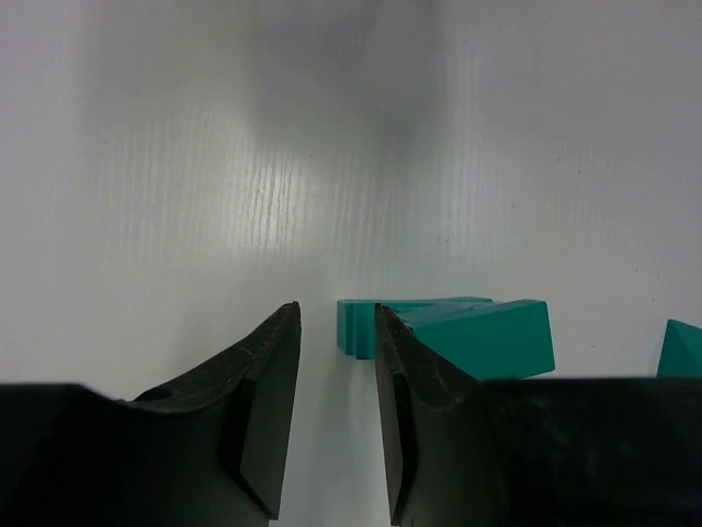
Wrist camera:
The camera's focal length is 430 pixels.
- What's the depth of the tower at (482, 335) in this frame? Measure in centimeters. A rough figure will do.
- 14cm, roughly.
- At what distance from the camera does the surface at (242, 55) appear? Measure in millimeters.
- Close to 216mm.
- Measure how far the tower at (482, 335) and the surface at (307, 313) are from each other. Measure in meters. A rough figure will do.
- roughly 0.10m
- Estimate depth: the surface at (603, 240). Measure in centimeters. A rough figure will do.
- 26cm from the camera.
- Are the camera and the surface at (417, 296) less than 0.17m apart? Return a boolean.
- False
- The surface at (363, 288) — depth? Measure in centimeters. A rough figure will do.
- Estimated at 23cm.
